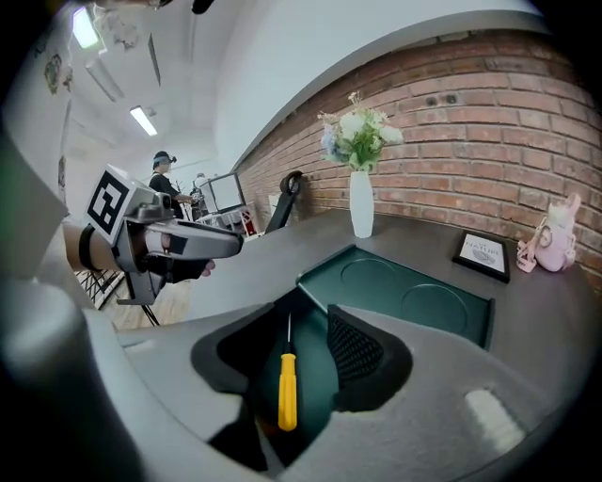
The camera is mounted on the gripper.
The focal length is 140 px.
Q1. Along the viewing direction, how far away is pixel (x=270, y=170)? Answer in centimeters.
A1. Approximately 141.2 cm.

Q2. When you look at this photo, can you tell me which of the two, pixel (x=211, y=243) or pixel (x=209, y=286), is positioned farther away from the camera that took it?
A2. Pixel (x=209, y=286).

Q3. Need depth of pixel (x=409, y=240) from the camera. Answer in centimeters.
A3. Approximately 36.9 cm.

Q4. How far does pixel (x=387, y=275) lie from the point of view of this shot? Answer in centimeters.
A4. Approximately 18.7 cm.

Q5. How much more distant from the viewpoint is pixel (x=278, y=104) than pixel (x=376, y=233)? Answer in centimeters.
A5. Approximately 24.0 cm.

